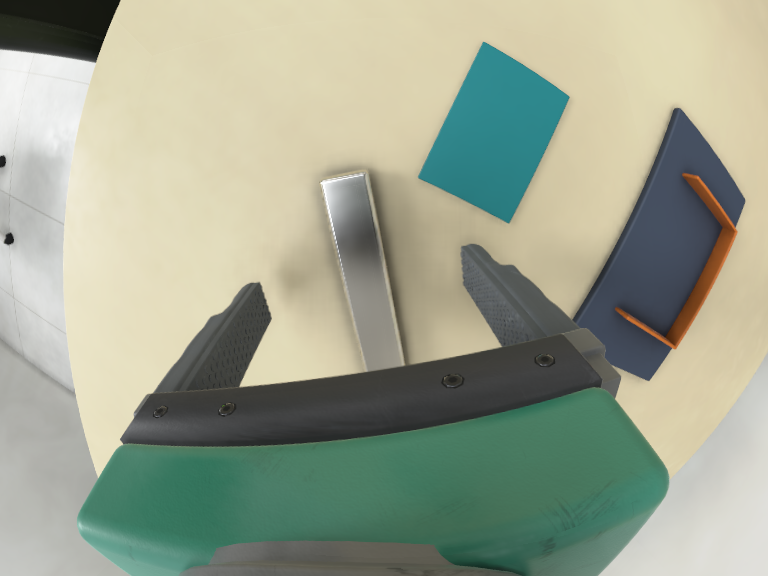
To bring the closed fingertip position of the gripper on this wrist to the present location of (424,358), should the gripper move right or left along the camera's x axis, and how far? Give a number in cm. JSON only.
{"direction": "right", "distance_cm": 4.1}

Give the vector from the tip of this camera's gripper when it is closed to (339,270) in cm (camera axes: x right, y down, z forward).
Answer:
(-1.4, -0.8, 1.6)

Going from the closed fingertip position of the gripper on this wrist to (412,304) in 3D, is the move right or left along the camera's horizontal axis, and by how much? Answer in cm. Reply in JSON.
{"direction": "right", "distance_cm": 3.1}

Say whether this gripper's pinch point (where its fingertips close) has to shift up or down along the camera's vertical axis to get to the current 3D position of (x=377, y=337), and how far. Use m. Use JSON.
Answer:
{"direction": "down", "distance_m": 0.034}

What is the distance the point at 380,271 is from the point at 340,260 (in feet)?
0.080

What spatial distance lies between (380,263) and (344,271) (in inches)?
0.85

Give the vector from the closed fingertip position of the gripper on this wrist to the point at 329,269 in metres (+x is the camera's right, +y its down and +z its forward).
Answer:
(-0.022, -0.009, 0.027)

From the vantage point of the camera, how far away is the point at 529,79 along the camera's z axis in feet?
0.549

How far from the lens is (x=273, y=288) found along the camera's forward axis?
0.216 metres

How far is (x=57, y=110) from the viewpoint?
814mm

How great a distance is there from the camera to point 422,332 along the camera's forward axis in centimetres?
23.3

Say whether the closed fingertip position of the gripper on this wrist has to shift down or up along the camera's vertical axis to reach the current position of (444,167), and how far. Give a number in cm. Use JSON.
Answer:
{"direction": "up", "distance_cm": 6.7}

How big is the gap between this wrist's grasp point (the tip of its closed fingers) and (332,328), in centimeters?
5.7

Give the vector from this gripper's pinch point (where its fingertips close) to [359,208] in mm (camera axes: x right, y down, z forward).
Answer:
(-2, -42, 1)

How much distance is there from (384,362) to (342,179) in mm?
121

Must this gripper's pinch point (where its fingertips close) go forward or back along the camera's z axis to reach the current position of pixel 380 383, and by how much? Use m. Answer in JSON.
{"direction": "back", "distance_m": 0.114}

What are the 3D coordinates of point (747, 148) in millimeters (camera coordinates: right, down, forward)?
(352, -135, 176)

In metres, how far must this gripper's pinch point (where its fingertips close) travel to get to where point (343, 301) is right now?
0.040

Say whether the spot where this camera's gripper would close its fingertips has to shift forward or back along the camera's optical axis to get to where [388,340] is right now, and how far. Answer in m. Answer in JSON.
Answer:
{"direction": "forward", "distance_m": 0.035}

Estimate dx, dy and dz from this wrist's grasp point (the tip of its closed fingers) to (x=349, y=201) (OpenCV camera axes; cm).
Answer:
(-0.7, -4.5, -0.1)
